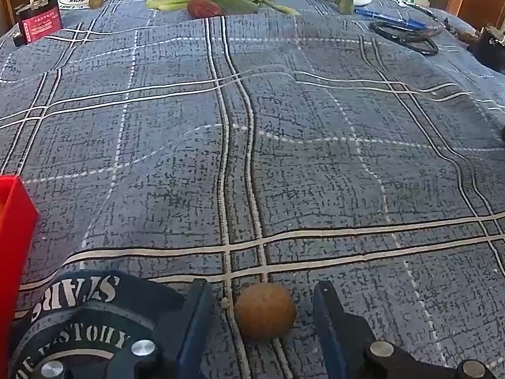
Prompt: Before I pick it up, is the round brown fruit at 264,308 wider than 0.9 centimeters?
A. No B. Yes
Response: B

Prompt: What's the distance to the round brown fruit at 264,308 from the camera position?
A. 11 centimeters B. 56 centimeters C. 32 centimeters D. 19 centimeters
Response: A

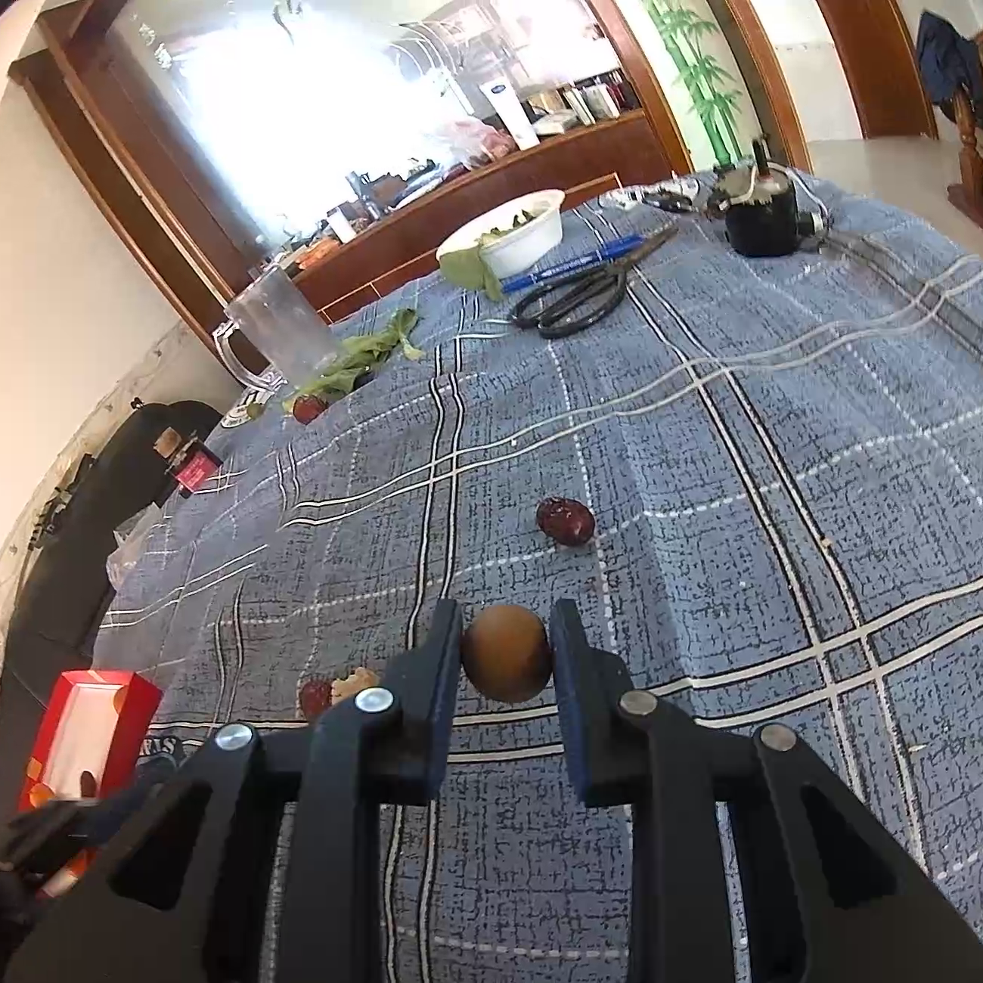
Prompt: What's the distance to the small round brown fruit at 505,646 from the camera position?
A. 2 centimeters B. 5 centimeters C. 11 centimeters D. 1 centimeter
Response: C

